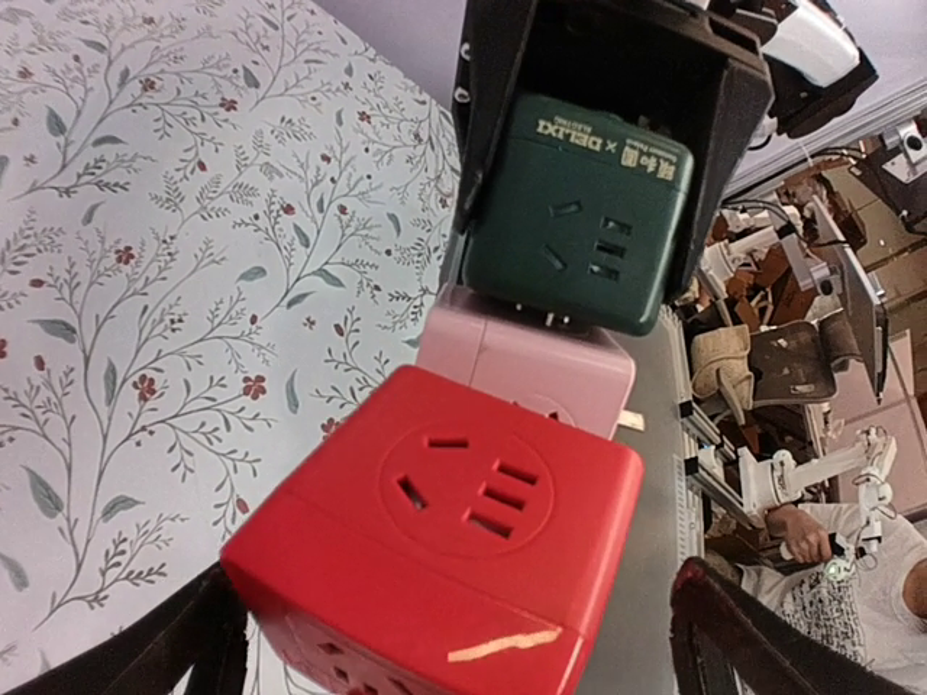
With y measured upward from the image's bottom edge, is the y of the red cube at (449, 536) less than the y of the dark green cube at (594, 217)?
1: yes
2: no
1
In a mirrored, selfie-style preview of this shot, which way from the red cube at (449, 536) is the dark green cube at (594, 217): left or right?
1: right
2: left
2
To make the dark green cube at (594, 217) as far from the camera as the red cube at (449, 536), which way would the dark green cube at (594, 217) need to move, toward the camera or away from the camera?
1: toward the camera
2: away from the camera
1
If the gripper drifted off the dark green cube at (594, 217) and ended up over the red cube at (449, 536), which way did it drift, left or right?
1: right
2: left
2
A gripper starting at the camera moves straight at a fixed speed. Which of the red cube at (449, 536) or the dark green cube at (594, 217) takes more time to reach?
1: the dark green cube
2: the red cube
1
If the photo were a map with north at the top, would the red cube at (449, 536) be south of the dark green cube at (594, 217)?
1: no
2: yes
2
